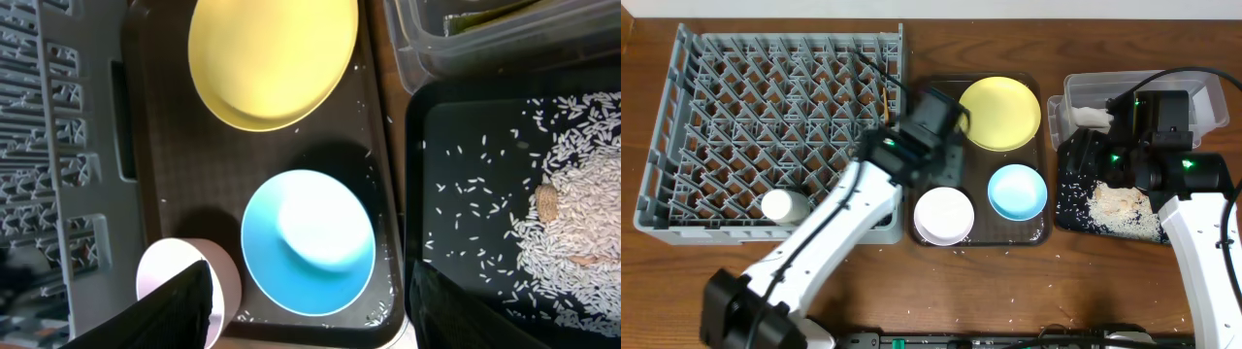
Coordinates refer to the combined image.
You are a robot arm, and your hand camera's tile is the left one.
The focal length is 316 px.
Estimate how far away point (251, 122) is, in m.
0.32
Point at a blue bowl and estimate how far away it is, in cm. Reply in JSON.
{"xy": [310, 242], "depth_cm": 30.0}
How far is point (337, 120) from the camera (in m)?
0.29
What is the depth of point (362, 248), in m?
0.28
